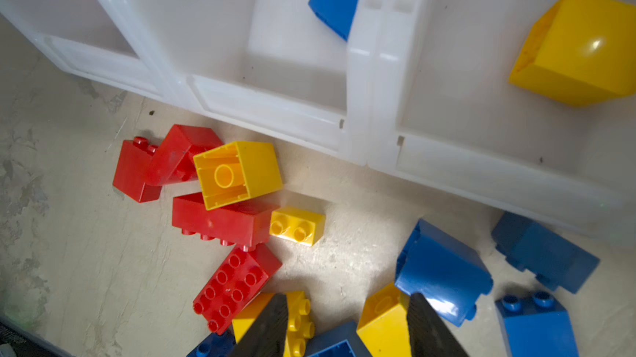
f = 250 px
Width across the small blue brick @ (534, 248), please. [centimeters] about 2.0 cm
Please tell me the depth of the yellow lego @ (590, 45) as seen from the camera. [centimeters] about 10.5 cm
